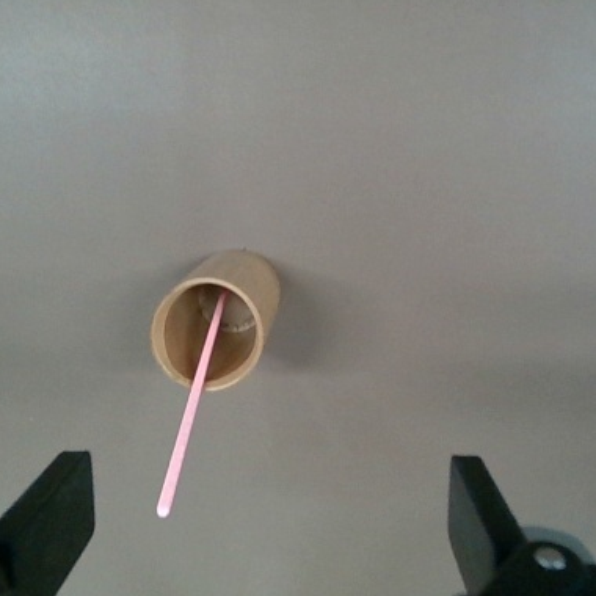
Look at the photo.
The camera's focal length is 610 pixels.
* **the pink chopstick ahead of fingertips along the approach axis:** 18.0 cm
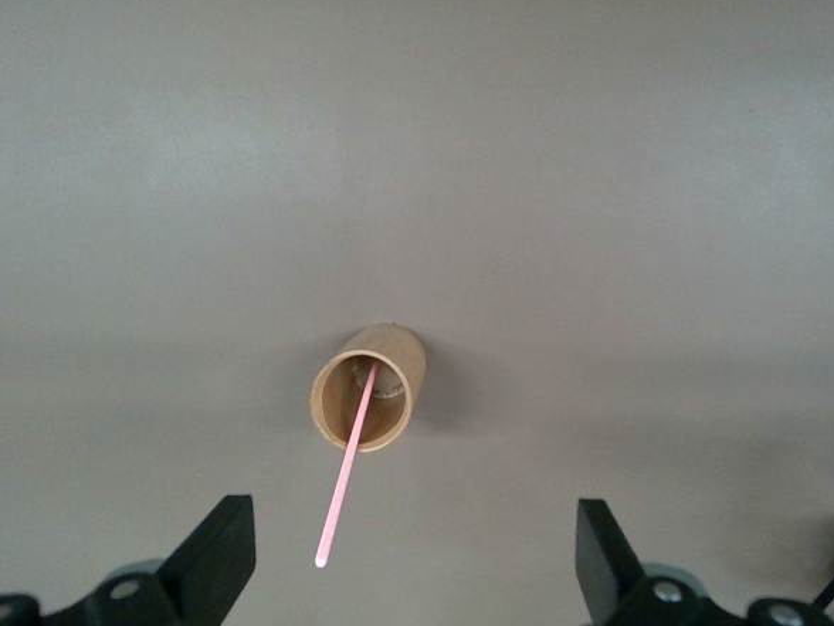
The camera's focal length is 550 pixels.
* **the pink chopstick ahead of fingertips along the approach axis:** 17.0 cm
